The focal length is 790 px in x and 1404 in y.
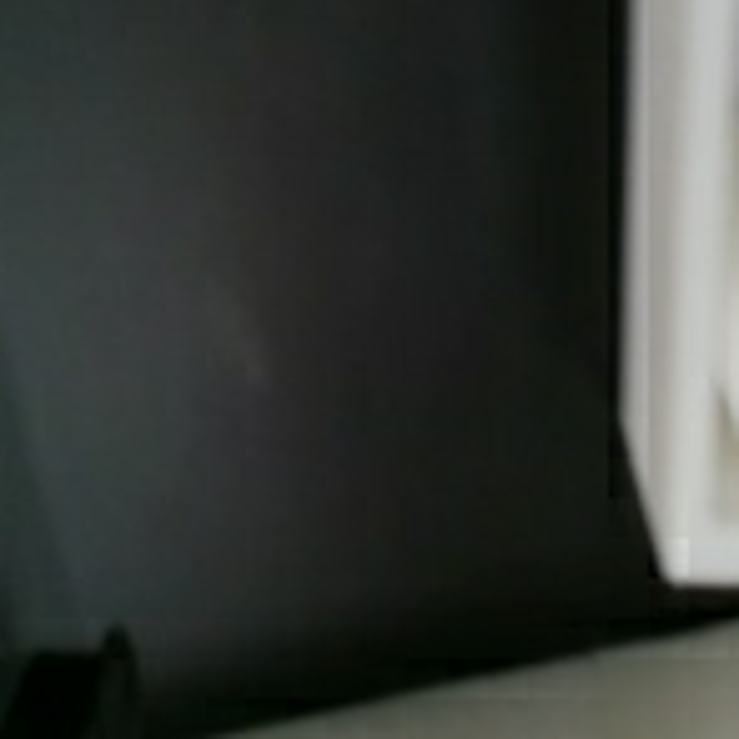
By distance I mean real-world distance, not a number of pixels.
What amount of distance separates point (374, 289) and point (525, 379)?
0.034 metres

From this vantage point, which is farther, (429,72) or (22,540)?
(22,540)

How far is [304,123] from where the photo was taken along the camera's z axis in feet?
0.509

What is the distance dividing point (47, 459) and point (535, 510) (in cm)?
10.7

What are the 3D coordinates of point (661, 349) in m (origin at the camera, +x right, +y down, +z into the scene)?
(0.053, -0.002, 0.142)

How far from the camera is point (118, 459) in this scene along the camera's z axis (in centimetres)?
17.9

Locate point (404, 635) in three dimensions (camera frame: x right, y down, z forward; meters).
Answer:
(0.008, 0.035, 0.185)

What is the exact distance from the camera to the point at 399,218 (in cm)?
15.9

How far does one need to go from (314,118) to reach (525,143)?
4.1cm

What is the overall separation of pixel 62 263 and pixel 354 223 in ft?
0.198

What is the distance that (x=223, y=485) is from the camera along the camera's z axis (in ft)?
0.586

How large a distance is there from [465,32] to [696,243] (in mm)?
48

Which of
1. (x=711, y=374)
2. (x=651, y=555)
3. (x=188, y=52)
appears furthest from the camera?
(x=651, y=555)

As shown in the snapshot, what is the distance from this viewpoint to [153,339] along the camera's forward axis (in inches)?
6.71

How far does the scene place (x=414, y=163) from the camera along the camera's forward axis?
15.5 cm

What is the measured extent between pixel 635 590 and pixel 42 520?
0.133 meters

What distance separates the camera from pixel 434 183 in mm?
156

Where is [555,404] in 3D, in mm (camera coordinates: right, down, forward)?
(39, 4, 167)

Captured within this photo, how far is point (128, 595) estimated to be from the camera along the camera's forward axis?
18.9 centimetres

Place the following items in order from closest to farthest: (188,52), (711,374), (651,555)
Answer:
(711,374) → (188,52) → (651,555)

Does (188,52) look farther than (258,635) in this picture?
No

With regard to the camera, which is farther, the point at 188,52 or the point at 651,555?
the point at 651,555

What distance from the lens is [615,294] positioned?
159 mm
